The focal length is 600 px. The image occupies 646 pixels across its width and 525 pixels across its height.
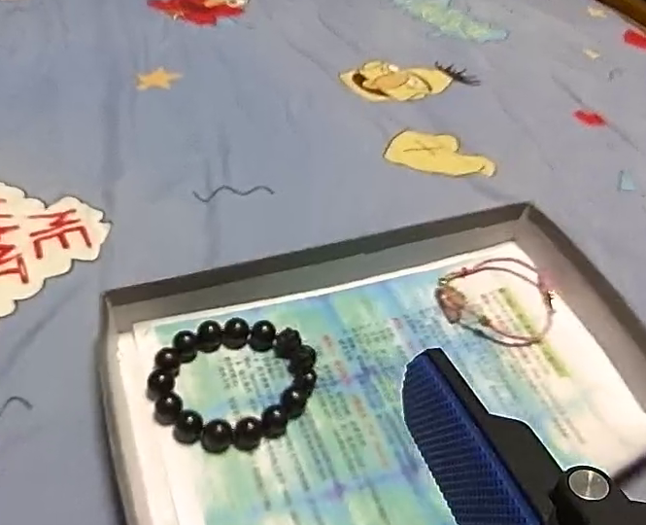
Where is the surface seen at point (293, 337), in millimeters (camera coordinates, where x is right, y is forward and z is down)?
(-15, 326, 41)

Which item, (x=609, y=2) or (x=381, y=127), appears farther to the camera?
(x=609, y=2)

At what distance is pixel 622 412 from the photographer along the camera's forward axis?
32.4 centimetres

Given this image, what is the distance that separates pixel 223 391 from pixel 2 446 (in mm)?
118

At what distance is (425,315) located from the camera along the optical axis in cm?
36.4

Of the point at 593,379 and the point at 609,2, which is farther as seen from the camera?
the point at 609,2

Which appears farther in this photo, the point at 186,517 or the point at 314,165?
the point at 314,165

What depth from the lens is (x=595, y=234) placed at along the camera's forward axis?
0.45 meters

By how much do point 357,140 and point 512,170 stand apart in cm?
14.0

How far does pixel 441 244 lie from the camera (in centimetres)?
39.0

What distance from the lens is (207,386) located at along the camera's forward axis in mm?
308

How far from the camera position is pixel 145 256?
1.203 ft

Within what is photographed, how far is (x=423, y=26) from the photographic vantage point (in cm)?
72.7

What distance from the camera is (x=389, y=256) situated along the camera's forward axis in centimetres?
37.6

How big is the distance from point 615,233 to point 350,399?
284 mm

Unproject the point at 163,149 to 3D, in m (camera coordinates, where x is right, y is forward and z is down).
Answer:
(-0.125, 0.455, -0.089)

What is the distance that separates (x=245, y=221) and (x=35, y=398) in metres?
0.19

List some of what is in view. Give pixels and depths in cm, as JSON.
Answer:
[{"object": "printed blue-green paper sheet", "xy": [334, 434], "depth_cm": 29.9}, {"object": "blue cartoon-print bedspread", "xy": [82, 101], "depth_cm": 49.4}]
